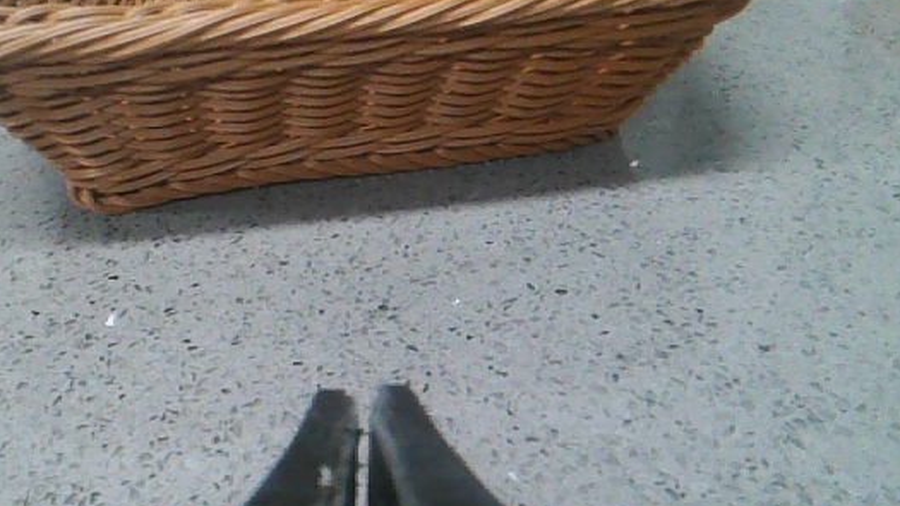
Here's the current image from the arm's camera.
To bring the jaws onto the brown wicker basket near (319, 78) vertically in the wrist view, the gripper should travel 1.4 inches up.
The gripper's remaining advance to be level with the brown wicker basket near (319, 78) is 4.8 inches.
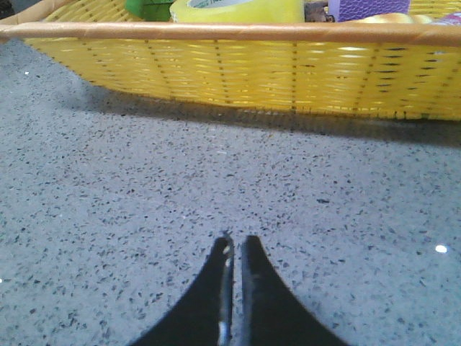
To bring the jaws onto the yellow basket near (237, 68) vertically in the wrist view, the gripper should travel 2.0 inches up.
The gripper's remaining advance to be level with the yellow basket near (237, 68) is 5.2 inches.
